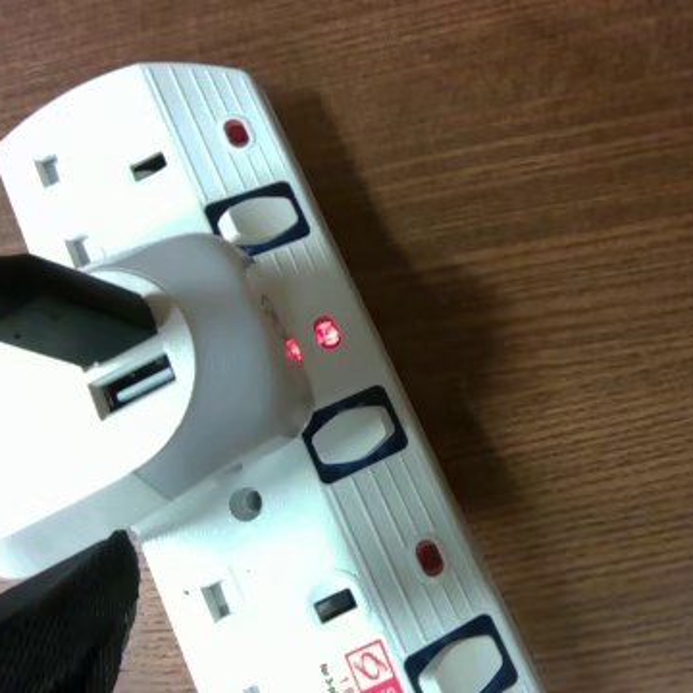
I need to center on the red light at (x=328, y=332). Shift left or right? Answer in JSON. Answer: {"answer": "left"}
If we only count the gripper's forward direction, how far is the socket at (x=366, y=482) from the fingertips (cm)? Answer in JSON. Answer: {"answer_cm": 4}
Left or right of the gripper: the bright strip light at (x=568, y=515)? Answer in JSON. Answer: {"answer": null}
